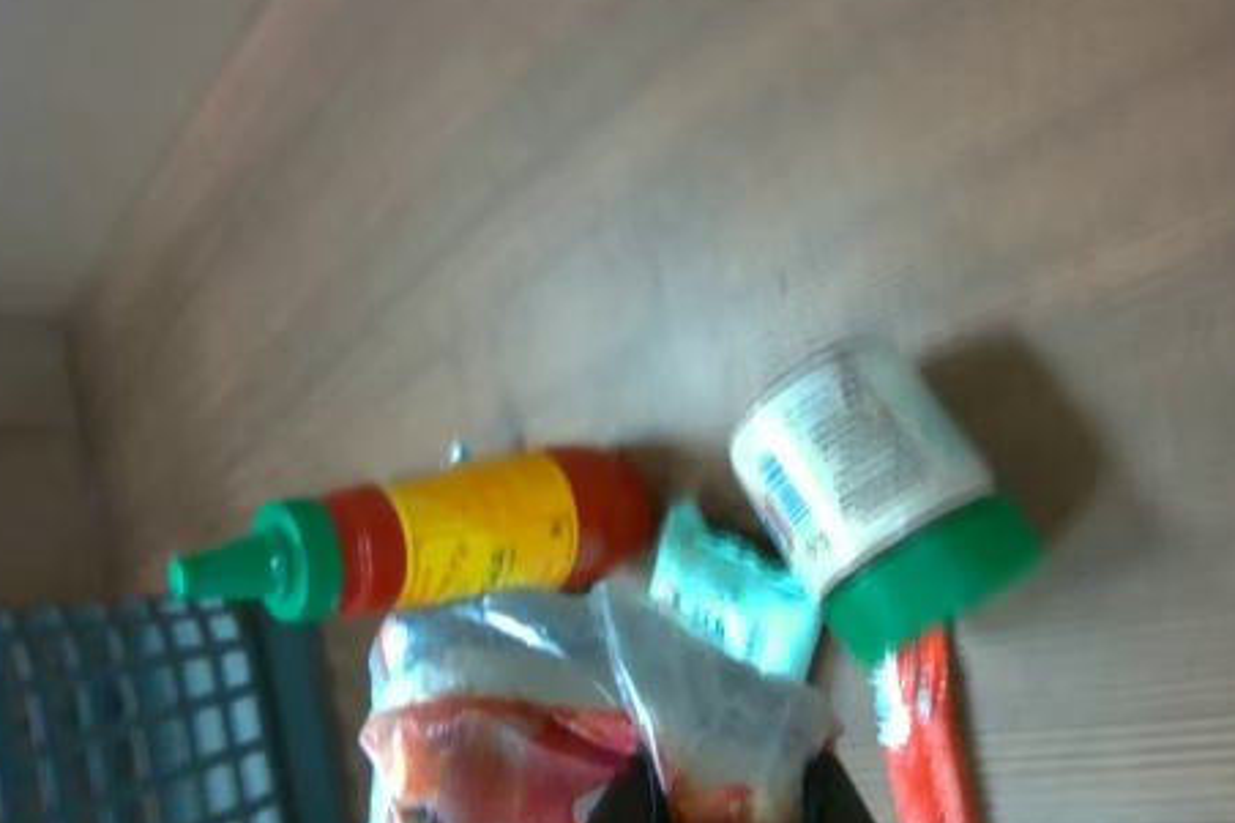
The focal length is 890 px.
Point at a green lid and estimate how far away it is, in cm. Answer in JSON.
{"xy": [968, 556], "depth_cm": 24.4}
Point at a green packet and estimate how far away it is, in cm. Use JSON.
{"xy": [719, 583], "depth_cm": 33.6}
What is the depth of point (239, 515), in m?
0.659
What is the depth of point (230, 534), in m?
0.669
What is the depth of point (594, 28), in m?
0.386
